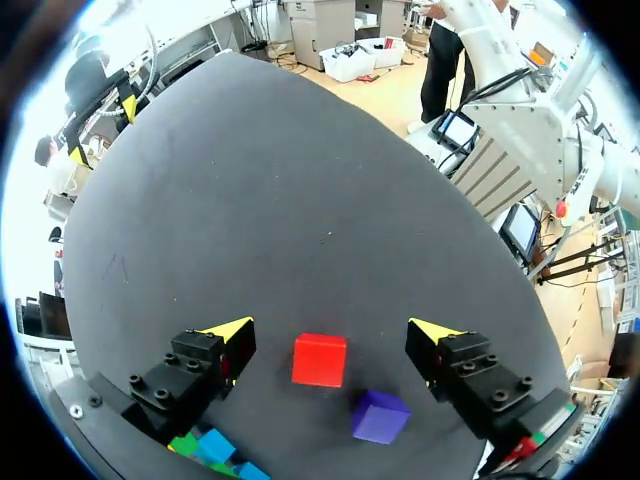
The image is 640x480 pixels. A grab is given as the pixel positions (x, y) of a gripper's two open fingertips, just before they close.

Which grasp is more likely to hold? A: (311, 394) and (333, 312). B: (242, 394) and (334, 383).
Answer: A

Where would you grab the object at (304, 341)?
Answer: [[284, 351], [359, 358]]

